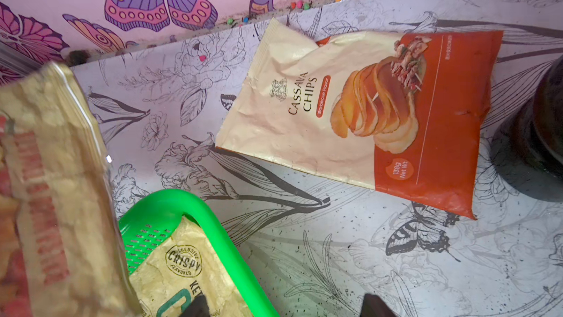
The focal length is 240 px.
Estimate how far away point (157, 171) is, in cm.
37.1
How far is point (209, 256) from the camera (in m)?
0.264
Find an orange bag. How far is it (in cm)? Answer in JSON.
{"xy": [365, 110], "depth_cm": 27.5}
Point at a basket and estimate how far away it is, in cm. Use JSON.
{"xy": [149, 222], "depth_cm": 24.8}
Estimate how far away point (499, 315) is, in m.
0.211
